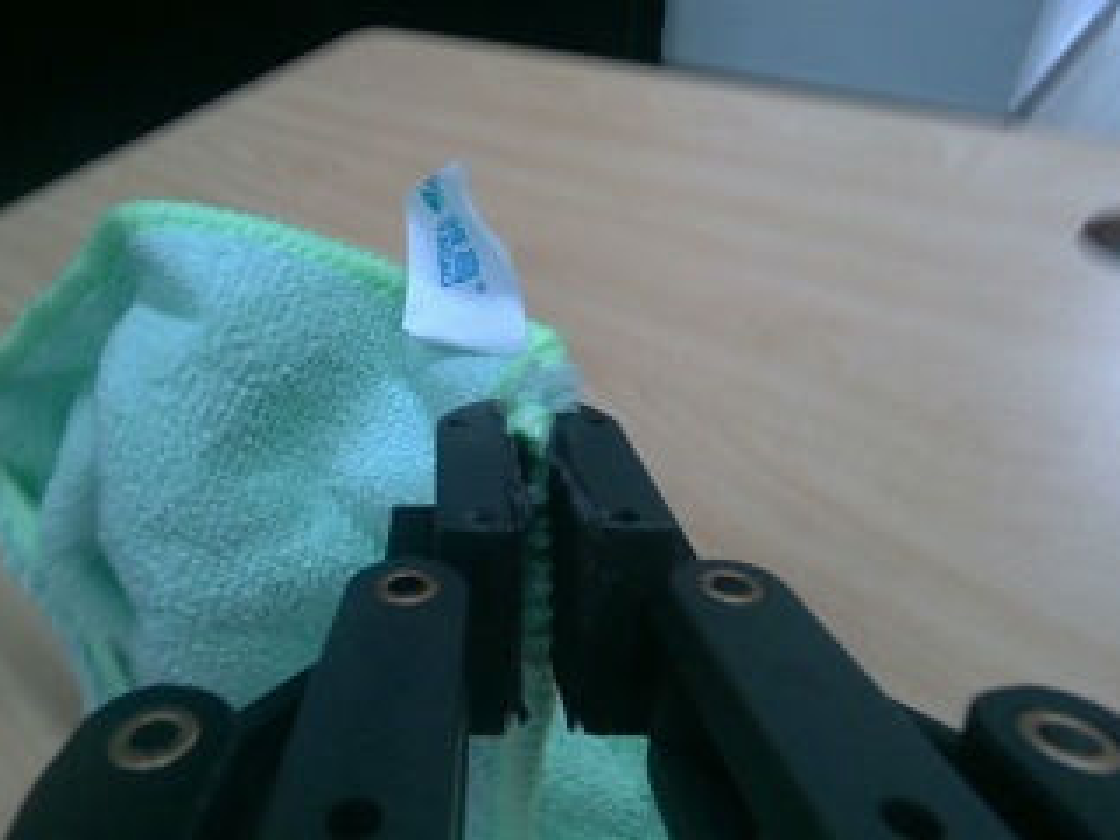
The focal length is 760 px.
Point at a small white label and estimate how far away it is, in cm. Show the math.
Location: (467, 306)
Opposite edges: (411, 259), (509, 259)
Span in the image = 509 - 411 = 98 px
Real span ~ 1.8 cm
Distance = focal length * real span / span in the image = 760 * 1.8 / 98 = 14.0 cm
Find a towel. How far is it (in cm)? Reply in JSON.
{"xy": [208, 397], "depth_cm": 12.1}
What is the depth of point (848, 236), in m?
0.34
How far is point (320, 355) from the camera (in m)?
0.13
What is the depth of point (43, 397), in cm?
17.4
